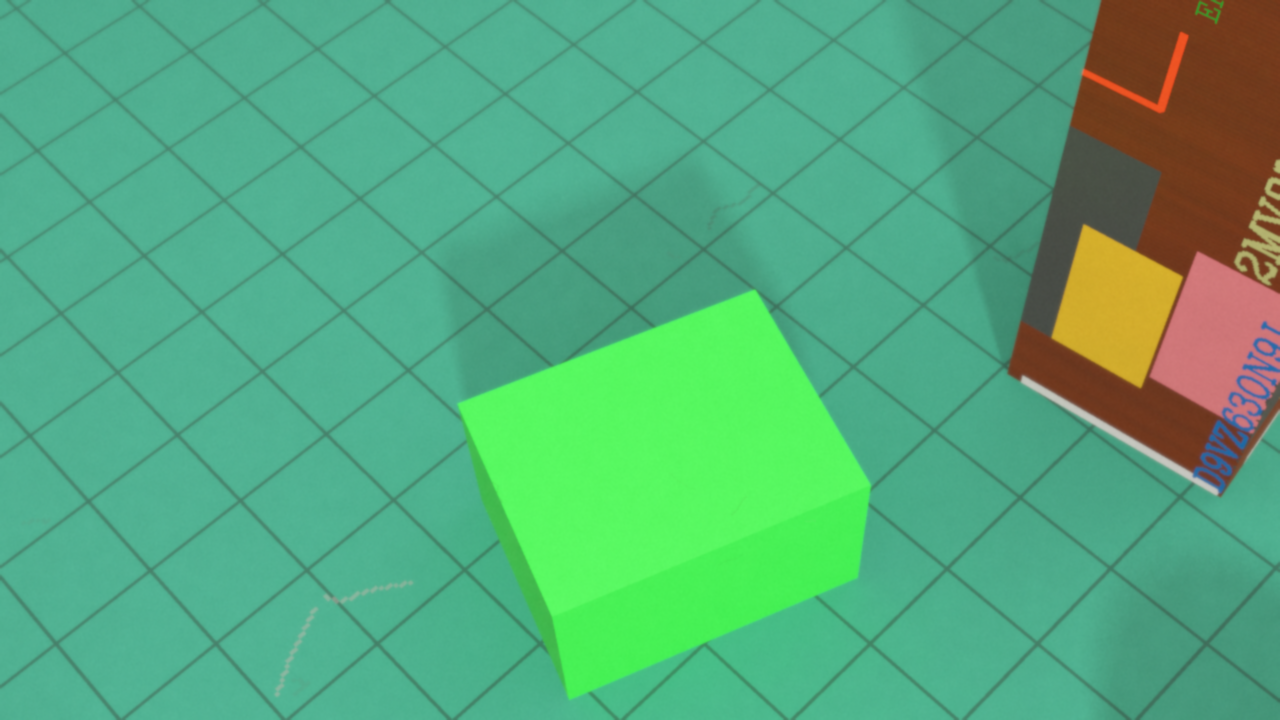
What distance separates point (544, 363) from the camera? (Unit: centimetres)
Approx. 26.0 cm.
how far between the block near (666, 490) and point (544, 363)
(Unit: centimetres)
Approx. 5.0 cm.
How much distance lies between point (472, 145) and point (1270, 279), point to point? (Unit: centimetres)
Approx. 13.5 cm.
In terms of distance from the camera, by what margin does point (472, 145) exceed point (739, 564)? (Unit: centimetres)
Approx. 6.7 cm.
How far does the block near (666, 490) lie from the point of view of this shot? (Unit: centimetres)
Approx. 21.7 cm.
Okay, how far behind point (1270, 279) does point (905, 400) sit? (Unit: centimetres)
Approx. 5.0 cm.
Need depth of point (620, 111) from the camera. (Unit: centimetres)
Approx. 28.8 cm.
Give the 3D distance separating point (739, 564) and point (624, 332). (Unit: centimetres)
Approx. 5.6 cm.
